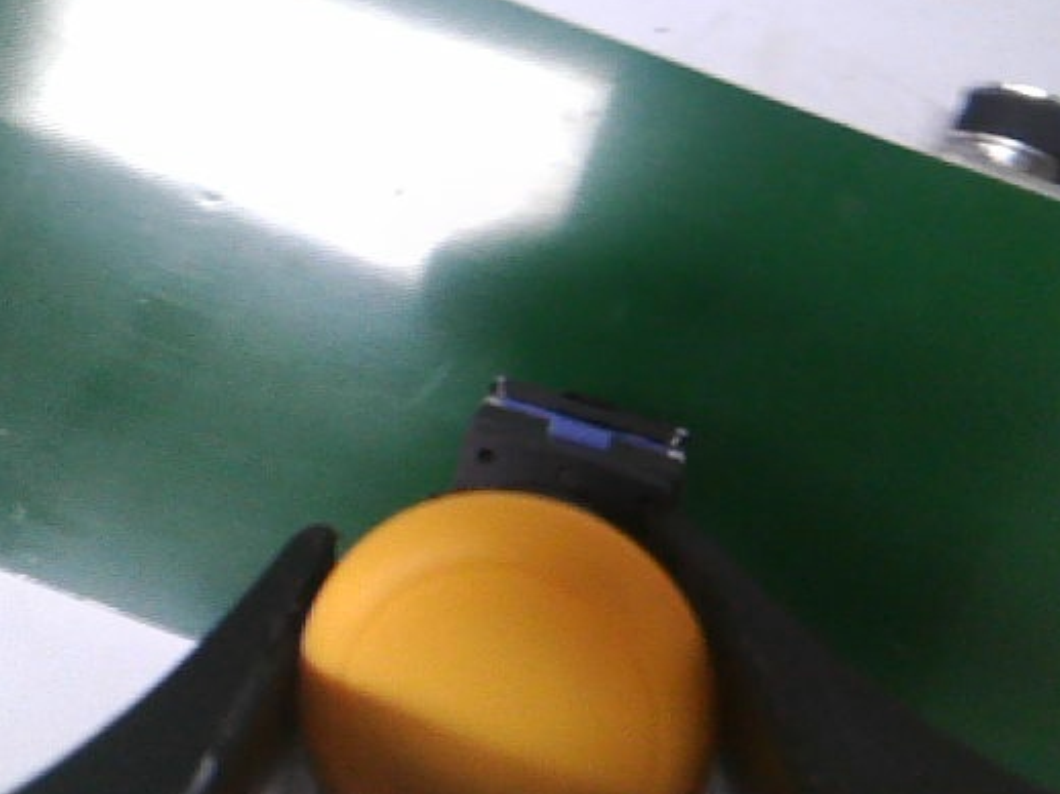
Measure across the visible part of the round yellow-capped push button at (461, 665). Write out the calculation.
True size: about 3.6 cm
Edge pixels: (302, 665), (710, 665)
Apparent size = 710 - 302 = 408 px
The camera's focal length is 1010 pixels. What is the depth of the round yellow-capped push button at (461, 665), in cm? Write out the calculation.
Depth = focal length * true size / apparent size = 1010 * 3.6 / 408 = 8.9 cm
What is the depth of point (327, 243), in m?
0.213
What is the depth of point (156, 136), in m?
0.214
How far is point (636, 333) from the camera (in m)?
0.211
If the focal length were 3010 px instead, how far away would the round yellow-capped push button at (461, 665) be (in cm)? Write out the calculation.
Depth = focal length * true size / apparent size = 3010 * 3.6 / 408 = 26.6 cm
